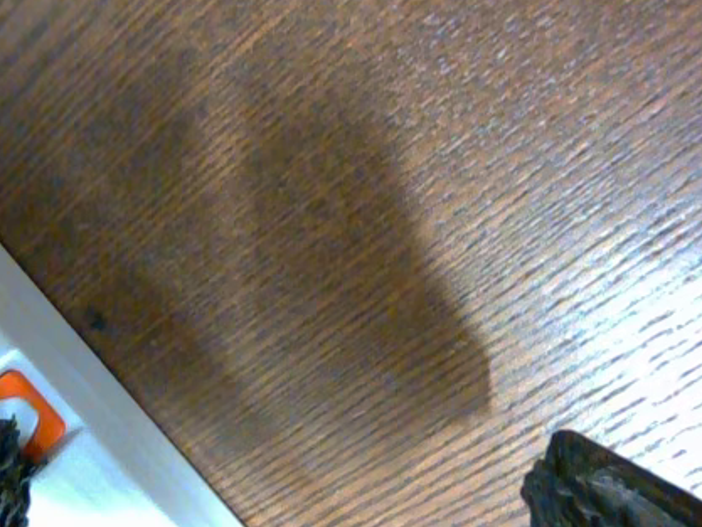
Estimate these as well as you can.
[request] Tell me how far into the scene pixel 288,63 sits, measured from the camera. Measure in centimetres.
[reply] 10
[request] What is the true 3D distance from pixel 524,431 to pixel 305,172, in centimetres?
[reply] 7
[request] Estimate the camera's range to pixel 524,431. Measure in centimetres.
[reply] 12
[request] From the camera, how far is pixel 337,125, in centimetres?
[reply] 10
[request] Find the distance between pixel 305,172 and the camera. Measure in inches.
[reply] 4
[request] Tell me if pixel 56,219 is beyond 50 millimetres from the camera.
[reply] Yes
